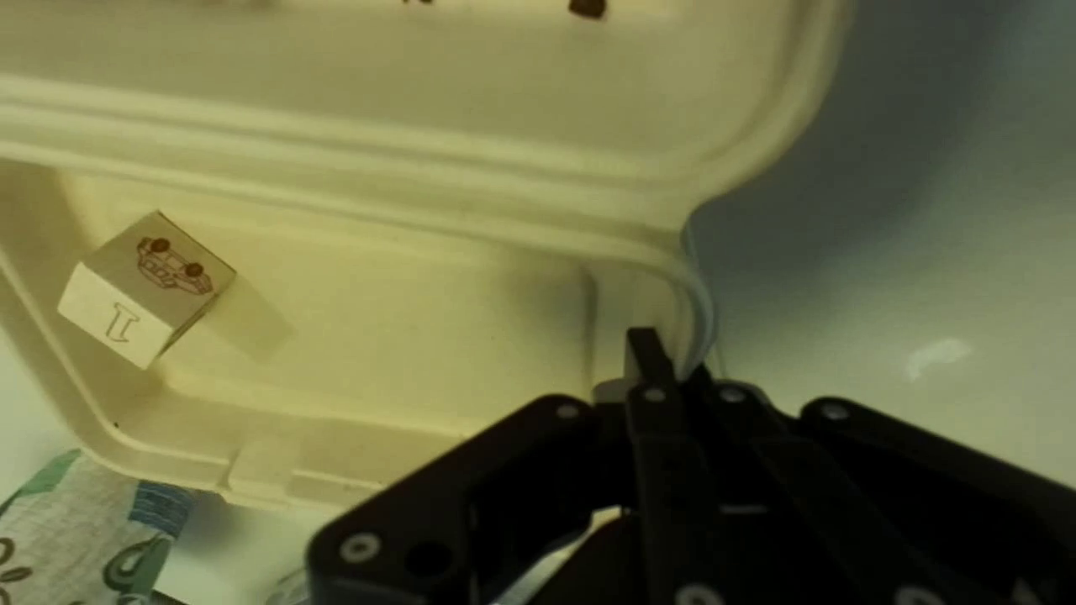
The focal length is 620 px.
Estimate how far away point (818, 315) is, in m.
0.210
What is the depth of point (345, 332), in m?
0.216
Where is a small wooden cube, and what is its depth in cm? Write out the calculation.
Position in the image: (146, 290)
Edges: (97, 339), (188, 234)
Apparent size = sqrt((188 - 97)^2 + (339 - 234)^2) = 139 px
Actual size: about 4.2 cm
Distance from the camera = focal length * actual size / apparent size = 620 * 4.2 / 139 = 18.7 cm
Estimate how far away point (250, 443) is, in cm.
23.1
